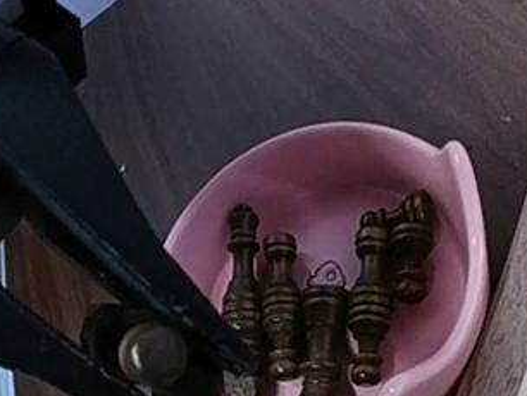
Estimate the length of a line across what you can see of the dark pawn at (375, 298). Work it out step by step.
True size ≈ 1.5 cm
Endpoints: (350, 296), (393, 301)
Size in the image = sqrt((393 - 350)^2 + (301 - 296)^2) = 43 px
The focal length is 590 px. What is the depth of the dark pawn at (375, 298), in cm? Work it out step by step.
Distance = focal length * true size / size in the image = 590 * 1.5 / 43 = 20.6 cm
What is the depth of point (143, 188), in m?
0.328
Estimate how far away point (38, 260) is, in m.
0.346
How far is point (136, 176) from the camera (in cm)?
33.7
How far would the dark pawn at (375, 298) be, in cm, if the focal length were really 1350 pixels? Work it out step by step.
Distance = focal length * true size / size in the image = 1350 * 1.5 / 43 = 47.1 cm
